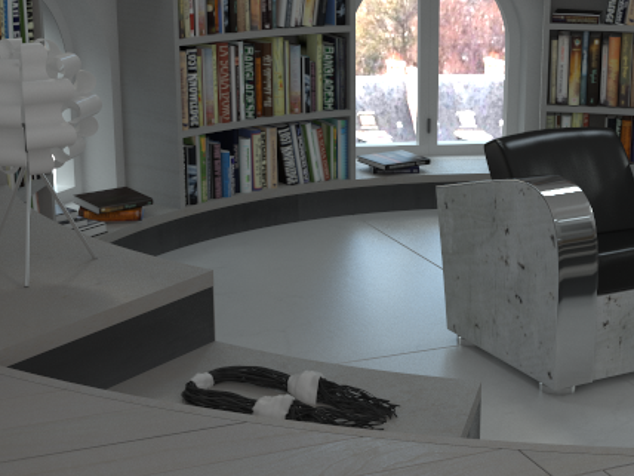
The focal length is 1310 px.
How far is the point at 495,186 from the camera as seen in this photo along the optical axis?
421 cm

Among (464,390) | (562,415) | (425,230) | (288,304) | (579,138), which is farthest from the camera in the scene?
(425,230)

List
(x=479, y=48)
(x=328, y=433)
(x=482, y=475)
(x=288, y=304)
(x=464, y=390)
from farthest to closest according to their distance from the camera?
1. (x=479, y=48)
2. (x=288, y=304)
3. (x=464, y=390)
4. (x=328, y=433)
5. (x=482, y=475)

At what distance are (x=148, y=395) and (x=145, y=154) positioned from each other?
313cm

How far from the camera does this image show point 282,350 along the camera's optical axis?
452 cm

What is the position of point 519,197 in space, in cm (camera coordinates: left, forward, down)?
(-63, 409, -13)

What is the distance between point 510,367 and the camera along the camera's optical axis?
14.2 feet

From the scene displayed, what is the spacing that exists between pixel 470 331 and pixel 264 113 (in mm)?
1937

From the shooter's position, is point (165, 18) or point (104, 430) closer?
point (104, 430)

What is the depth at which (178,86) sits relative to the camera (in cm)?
561

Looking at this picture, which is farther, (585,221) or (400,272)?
(400,272)

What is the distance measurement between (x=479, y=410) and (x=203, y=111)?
127 inches

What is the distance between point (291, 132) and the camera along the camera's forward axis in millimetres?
6112

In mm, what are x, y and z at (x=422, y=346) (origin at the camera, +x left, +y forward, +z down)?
(-369, 4544, 376)

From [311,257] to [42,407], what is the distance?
3374 millimetres

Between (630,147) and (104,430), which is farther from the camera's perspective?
(630,147)

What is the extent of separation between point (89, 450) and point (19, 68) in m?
1.21

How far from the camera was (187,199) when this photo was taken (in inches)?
229

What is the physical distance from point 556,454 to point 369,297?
303 centimetres

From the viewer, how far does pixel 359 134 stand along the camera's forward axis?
32.8 meters

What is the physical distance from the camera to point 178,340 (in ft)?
9.81

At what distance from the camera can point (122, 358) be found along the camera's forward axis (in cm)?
285

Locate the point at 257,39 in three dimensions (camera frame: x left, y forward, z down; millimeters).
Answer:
(273, 6059, -911)
